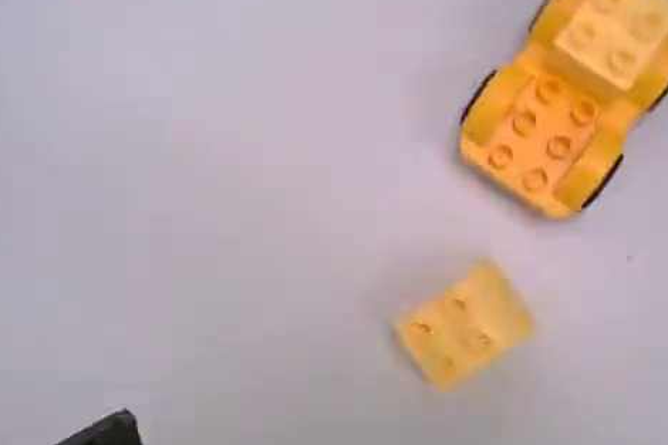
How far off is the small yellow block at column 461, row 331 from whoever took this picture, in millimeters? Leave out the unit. 208
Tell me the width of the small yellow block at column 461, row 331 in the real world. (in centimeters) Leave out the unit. 3.1
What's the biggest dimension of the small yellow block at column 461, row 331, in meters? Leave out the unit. 0.046
